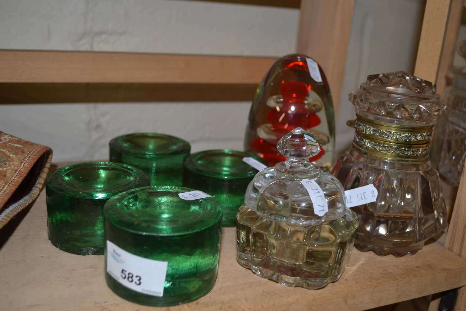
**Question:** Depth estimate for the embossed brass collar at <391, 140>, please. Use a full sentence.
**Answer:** The embossed brass collar at <391, 140> appears at a camera distance of 52.7cm.

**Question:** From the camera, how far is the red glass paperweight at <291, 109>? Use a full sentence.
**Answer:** In this image, the depth of the red glass paperweight at <291, 109> is roughly 63.5cm.

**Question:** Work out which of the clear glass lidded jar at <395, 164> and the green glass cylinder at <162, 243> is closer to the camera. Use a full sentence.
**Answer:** From the camera's viewpoint, the closer of the clear glass lidded jar at <395, 164> and the green glass cylinder at <162, 243> is the green glass cylinder.

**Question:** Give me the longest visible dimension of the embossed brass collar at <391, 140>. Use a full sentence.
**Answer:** The estimated length of the embossed brass collar at <391, 140> is 6.6cm.

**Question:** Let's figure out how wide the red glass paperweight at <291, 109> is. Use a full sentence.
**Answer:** To grasp the red glass paperweight at <291, 109>, the gripper must open about 7.6cm.

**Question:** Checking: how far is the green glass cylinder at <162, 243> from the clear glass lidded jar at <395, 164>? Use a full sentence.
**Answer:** The vector from the green glass cylinder at <162, 243> to the clear glass lidded jar at <395, 164> has a length of 19.6cm.

